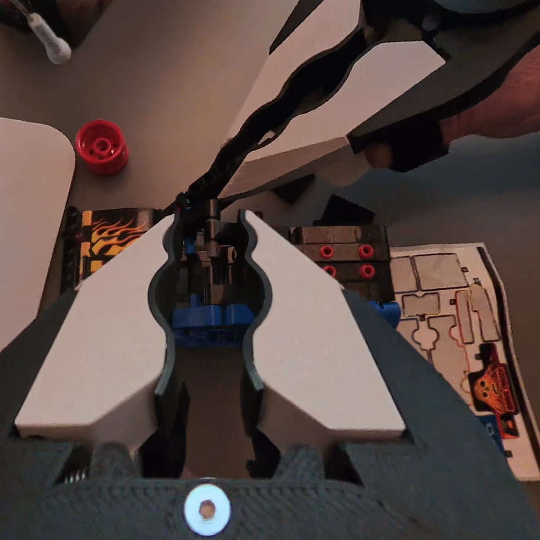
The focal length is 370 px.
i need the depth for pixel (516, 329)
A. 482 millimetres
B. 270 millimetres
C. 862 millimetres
B
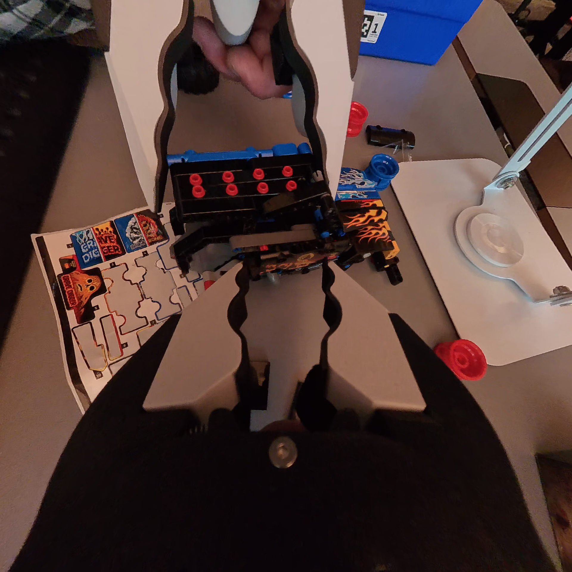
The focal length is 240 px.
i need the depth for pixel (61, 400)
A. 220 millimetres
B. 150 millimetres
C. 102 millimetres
B
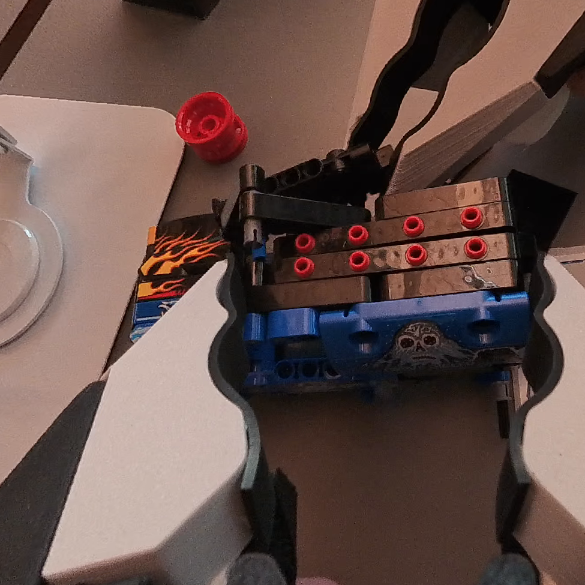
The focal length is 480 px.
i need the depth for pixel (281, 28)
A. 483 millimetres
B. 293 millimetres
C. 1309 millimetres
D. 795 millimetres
B
